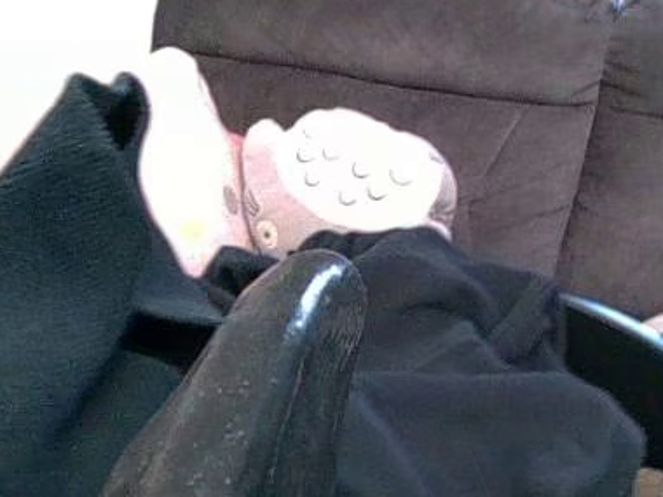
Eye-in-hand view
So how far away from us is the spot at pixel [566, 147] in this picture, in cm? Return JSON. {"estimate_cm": 100.6}
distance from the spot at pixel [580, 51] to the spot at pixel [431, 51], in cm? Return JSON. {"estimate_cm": 21.9}
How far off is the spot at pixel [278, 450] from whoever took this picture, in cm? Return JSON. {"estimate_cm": 6.4}
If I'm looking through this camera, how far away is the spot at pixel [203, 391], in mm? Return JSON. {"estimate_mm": 68}
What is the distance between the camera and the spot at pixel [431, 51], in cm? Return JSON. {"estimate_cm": 107.2}
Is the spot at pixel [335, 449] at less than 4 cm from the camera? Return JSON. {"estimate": false}
